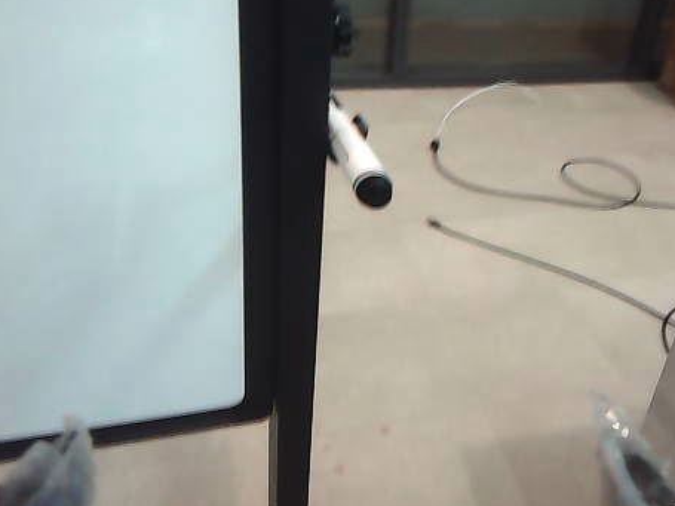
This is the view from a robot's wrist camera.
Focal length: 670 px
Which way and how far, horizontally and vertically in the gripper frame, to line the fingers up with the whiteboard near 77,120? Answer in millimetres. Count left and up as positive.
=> [127, -42]
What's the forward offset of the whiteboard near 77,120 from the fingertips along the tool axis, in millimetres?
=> 181
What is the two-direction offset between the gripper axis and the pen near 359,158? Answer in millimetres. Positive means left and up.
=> [13, -56]
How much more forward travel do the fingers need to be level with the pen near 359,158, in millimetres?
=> 178
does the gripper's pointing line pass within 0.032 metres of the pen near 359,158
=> no
